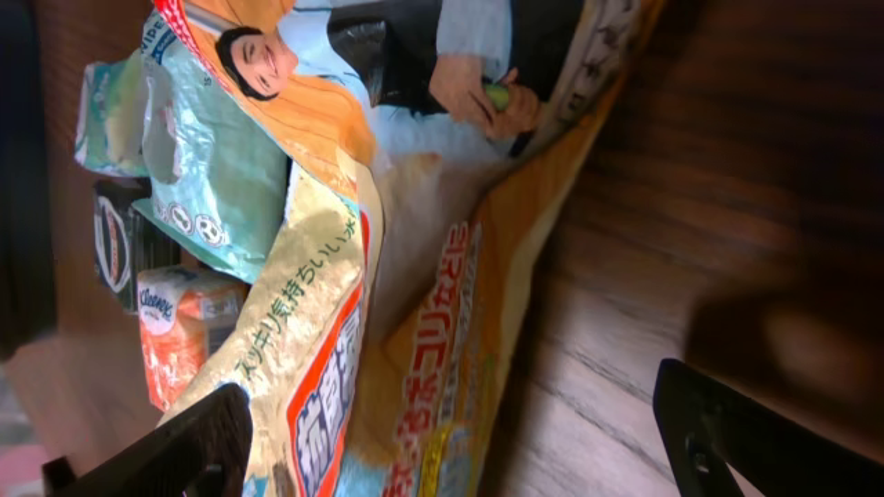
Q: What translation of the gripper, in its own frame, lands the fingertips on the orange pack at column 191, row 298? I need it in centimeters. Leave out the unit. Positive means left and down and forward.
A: (+11.0, +3.2, +9.8)
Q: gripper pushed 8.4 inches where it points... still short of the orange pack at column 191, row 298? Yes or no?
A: no
